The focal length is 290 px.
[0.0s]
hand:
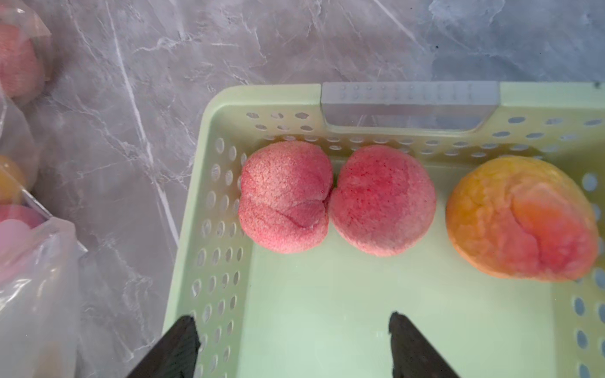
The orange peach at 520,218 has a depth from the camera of 138mm.
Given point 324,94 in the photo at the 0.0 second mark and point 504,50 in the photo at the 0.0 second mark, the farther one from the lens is point 504,50 in the photo at the 0.0 second mark.
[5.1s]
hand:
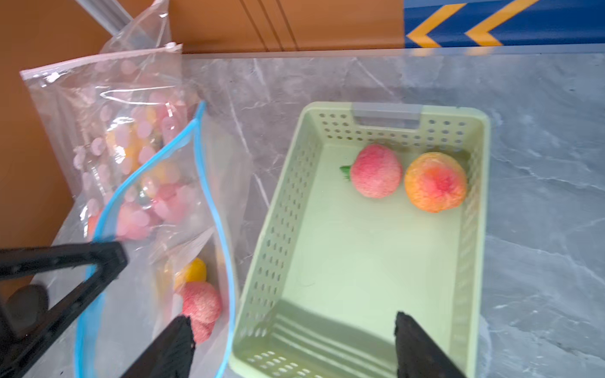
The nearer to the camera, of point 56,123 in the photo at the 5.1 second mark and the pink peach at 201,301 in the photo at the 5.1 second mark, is the pink peach at 201,301 in the photo at the 5.1 second mark.
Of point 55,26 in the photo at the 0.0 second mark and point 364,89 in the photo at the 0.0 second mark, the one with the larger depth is point 55,26 in the photo at the 0.0 second mark.
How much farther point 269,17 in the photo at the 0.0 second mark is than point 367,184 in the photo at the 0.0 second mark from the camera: 97mm.
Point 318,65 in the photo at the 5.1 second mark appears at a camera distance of 508mm.
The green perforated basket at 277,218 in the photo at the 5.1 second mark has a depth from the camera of 350mm.
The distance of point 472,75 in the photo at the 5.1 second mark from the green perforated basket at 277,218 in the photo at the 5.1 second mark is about 332mm.
